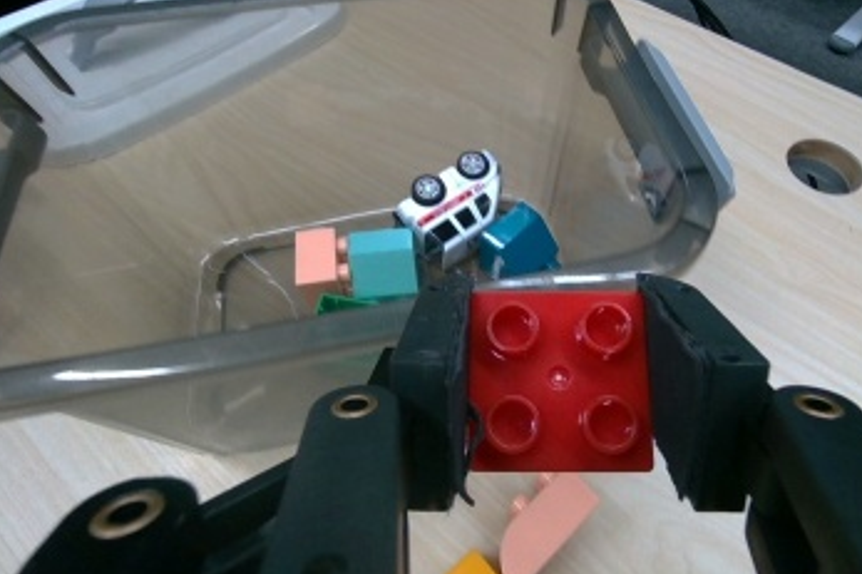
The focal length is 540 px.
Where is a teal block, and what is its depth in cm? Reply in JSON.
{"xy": [383, 262], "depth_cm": 26.6}
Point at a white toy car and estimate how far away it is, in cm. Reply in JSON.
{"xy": [448, 209], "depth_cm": 27.1}
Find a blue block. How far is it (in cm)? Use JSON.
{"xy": [517, 244], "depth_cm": 27.4}
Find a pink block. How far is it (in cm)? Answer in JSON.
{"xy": [547, 518], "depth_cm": 20.7}
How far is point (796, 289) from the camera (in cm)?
30.2
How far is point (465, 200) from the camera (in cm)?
27.4
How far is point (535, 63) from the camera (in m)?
0.26
